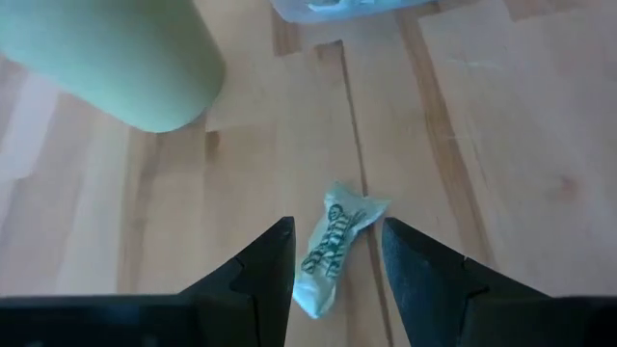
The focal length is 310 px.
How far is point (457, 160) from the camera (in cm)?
13.8
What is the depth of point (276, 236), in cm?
8.9
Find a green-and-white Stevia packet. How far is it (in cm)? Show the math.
Pixel: (354, 211)
Opposite edges: (299, 303), (359, 195)
Span in the image = sqrt((359 - 299)^2 + (303 - 195)^2) = 124 px
Physical span ≈ 5.1 cm
Depth = focal length * physical span / span in the image = 310 * 5.1 / 124 = 12.8 cm
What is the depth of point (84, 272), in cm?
16.6
